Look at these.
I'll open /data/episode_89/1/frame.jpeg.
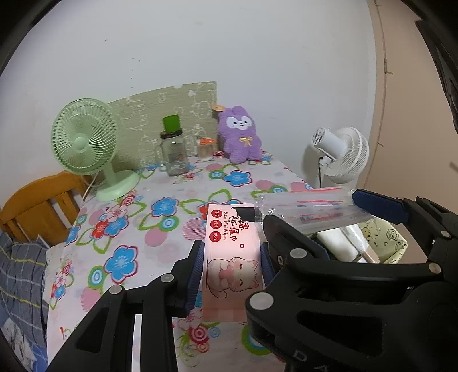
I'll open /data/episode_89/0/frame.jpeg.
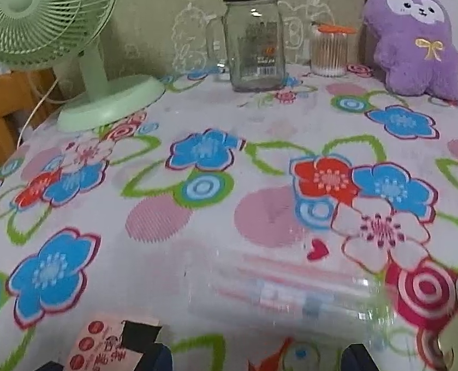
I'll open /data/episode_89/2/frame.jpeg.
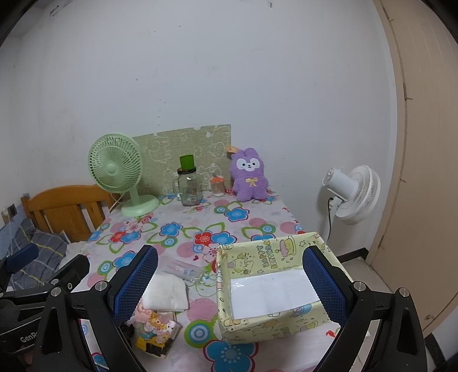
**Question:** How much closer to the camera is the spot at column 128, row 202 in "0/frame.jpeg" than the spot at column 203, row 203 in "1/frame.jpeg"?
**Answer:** 5.9 inches

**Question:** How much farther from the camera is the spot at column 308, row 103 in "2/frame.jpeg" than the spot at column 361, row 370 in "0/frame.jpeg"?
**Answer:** 25.1 inches

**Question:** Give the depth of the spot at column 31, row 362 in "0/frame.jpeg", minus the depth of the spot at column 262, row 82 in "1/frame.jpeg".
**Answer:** -16.5 inches

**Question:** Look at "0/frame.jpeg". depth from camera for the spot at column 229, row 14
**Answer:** approximately 15.3 inches

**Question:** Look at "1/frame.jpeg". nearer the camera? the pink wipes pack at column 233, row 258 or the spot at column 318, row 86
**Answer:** the pink wipes pack at column 233, row 258

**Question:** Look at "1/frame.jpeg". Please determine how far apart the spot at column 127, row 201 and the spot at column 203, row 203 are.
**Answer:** approximately 9.1 inches

